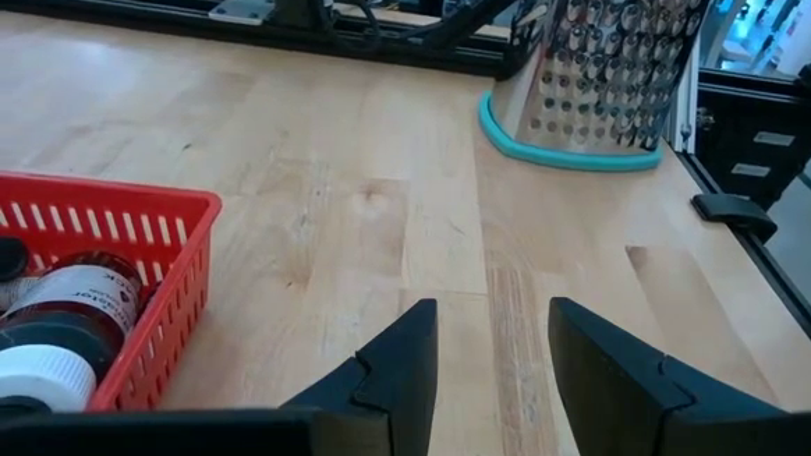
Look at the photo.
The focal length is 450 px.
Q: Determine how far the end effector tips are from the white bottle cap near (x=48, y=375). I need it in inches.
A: 4.4 inches
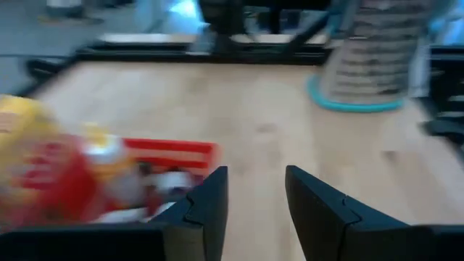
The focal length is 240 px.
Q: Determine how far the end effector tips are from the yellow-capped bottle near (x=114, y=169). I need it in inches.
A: 6.5 inches
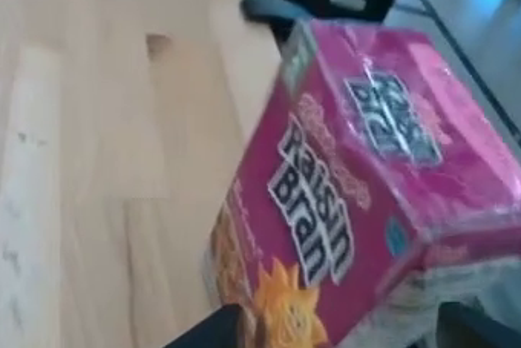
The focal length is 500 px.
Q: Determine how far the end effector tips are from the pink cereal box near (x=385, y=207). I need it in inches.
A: 1.1 inches
